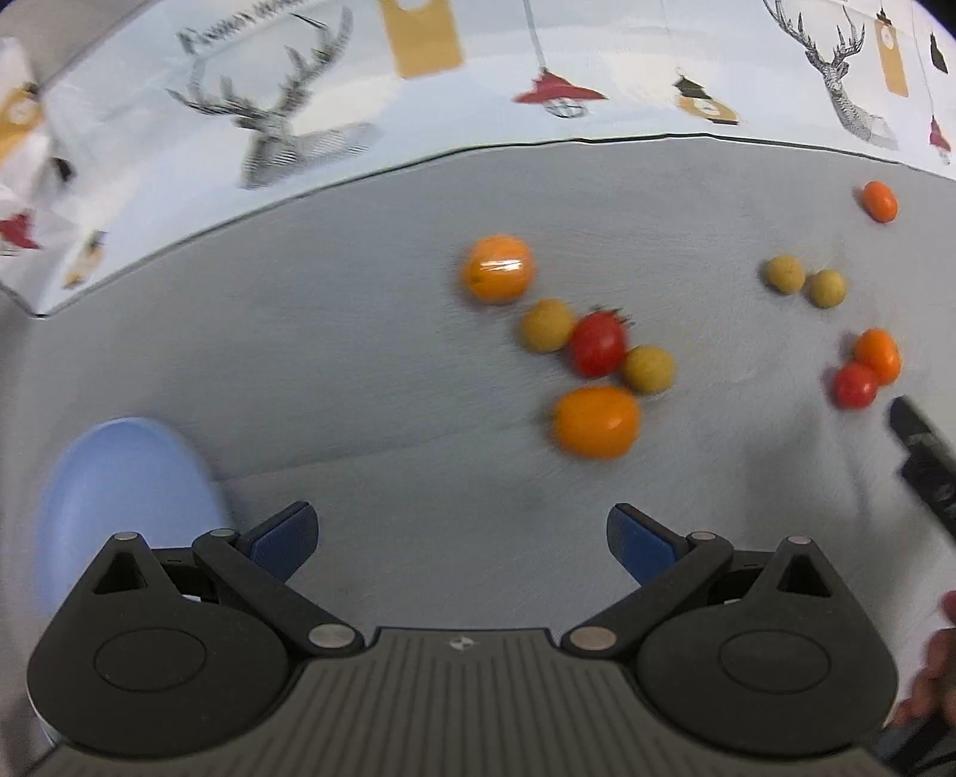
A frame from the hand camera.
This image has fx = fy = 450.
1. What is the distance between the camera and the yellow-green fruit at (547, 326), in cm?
around 21.9 centimetres
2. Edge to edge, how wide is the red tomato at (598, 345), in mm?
around 30 millimetres
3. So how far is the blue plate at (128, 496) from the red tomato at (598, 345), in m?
around 0.297 metres
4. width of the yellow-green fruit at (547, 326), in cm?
around 2.6 centimetres
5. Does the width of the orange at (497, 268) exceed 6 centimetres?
no
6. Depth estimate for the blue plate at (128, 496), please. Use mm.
around 222 millimetres
